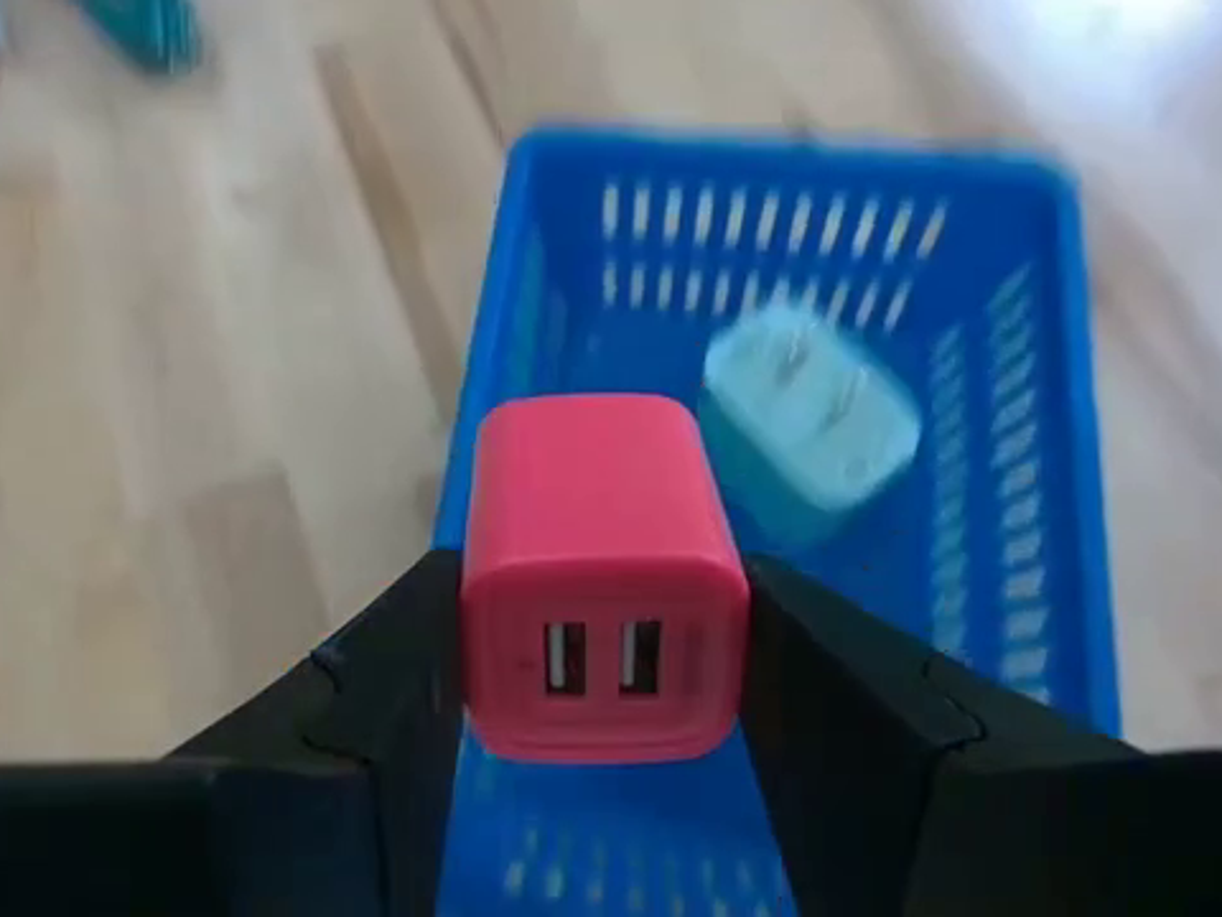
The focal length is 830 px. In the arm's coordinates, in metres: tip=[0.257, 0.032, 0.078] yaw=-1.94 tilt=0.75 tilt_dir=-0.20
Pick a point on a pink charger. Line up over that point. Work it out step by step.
Pink charger: at (602, 597)
Where the gripper would land: (611, 591)
Gap right in the image: about 0.000 m
Gap up in the image: about -0.005 m
Image right, in the arm's axes = (cos(yaw), sin(yaw)) = (cos(-1.94), sin(-1.94)) = (-0.361, -0.933)
Image up, in the arm's axes = (-sin(yaw), cos(yaw)) = (0.933, -0.361)
Move = gap right * image right + gap up * image up = 0.000 * (-0.361, -0.933) + (-0.005) * (0.933, -0.361) = (-0.005, 0.002) m
New position = tip + move = (0.257, 0.032) + (-0.005, 0.002) = (0.252, 0.034) m
Distance to move = sqrt((-0.005)^2 + 0.002^2) = 0.005 m
Lined up already (within 0.02 m)? 0.005 < 0.02, so yes
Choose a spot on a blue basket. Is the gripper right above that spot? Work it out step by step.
Blue basket: at (665, 227)
Where the gripper would land: (611, 591)
Gap right in the image: about 0.012 m
Gap up in the image: about 0.096 m
Image right, in the arm's axes = (cos(yaw), sin(yaw)) = (cos(-1.94), sin(-1.94)) = (-0.361, -0.933)
Image up, in the arm's axes = (-sin(yaw), cos(yaw)) = (0.933, -0.361)
Move = gap right * image right + gap up * image up = 0.012 * (-0.361, -0.933) + 0.096 * (0.933, -0.361) = (0.085, -0.046) m
New position = tip + move = (0.257, 0.032) + (0.085, -0.046) = (0.342, -0.014) m
Distance to move = sqrt(0.085^2 + (-0.046)^2) = 0.097 m
Lined up (within 0.02 m)? 0.097 >= 0.02, so no
